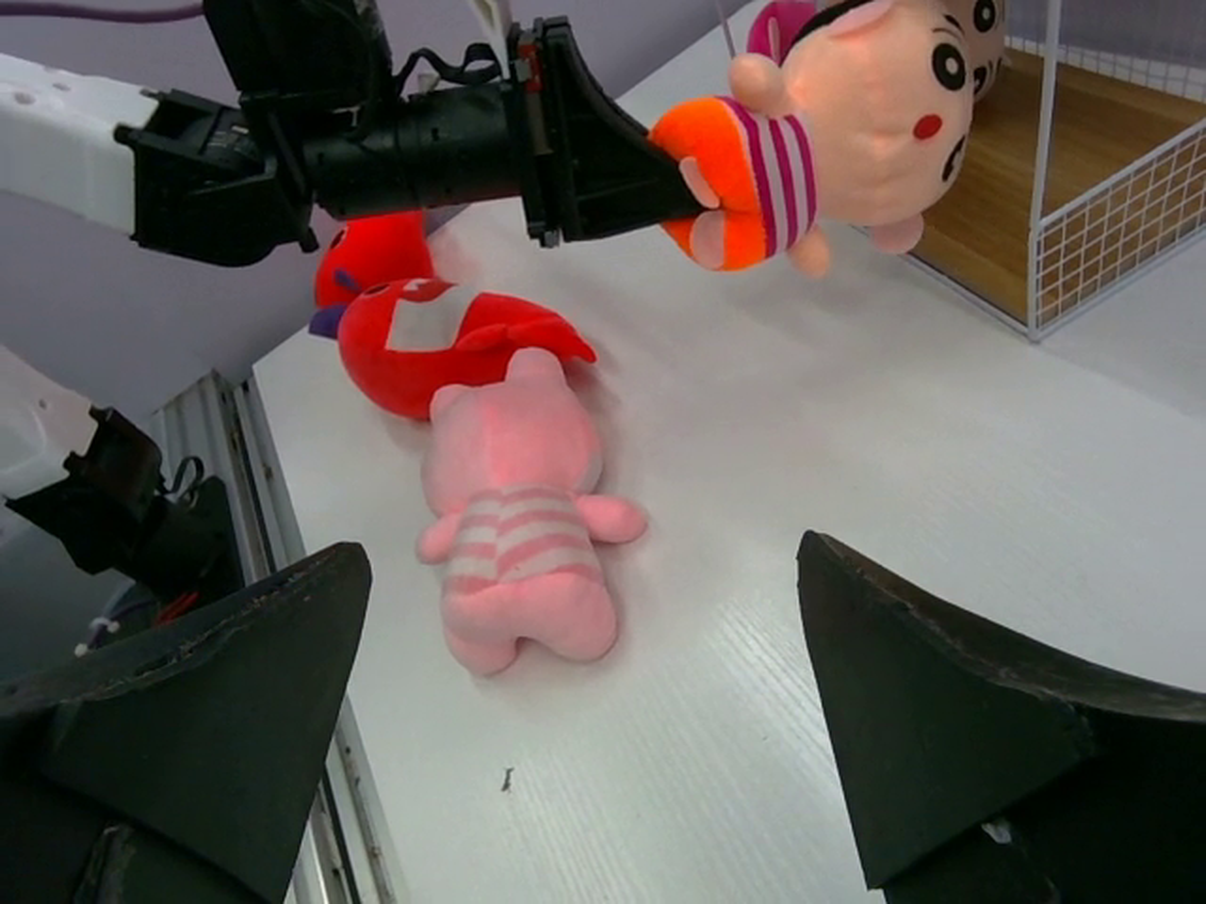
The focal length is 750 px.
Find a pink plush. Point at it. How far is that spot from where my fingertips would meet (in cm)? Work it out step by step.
Where the fingertips would meet: pixel (580, 554), depth ≈ 14.9 cm
Pink plush: pixel (513, 466), depth ≈ 42.5 cm
Ahead = object depth - fingertip depth = 42.5 - 14.9 = 27.6 cm
Right of the fingertips ≈ -4.8 cm
Down from the fingertips ≈ -1.4 cm
Distance = sqrt(ahead^2 + right^2 + down^2) = sqrt(27.6^2 + (-4.8)^2 + (-1.4)^2) = 28.0 cm
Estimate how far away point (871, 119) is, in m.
0.35
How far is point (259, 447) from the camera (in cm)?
68.3
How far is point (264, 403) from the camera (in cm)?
72.1
